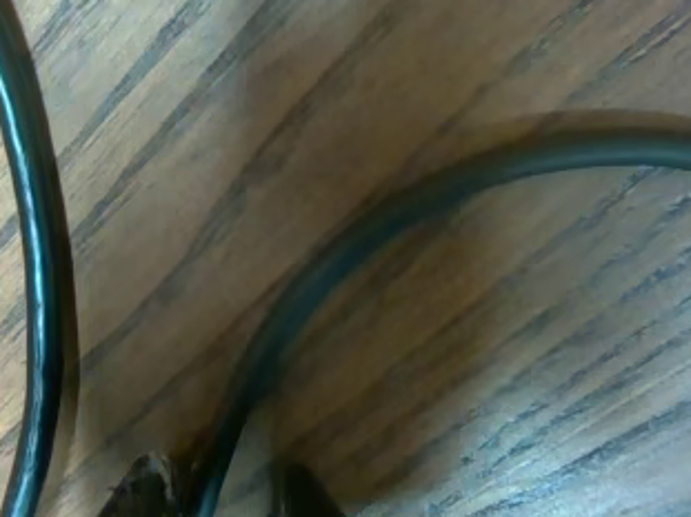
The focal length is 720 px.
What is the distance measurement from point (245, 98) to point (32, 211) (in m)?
0.03

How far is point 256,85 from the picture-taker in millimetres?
80

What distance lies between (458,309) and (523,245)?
0.034ft

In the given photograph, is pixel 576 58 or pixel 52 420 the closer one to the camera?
pixel 576 58

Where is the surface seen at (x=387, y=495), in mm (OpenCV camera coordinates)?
(5, 31, 97)

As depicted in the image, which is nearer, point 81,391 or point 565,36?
point 565,36

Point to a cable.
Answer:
(603, 151)

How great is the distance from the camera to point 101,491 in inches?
4.00

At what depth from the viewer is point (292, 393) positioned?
0.305 ft

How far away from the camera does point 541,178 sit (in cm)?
8.1

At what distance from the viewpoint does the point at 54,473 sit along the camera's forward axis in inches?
4.00

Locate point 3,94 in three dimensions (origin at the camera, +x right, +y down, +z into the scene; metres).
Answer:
(-0.041, -0.020, 0.081)

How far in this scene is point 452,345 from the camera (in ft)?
0.29

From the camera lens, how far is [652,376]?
3.45 inches

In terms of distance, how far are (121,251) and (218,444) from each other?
2.9 cm

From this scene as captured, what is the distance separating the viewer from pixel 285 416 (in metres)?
0.09

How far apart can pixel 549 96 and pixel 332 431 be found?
4.8 centimetres
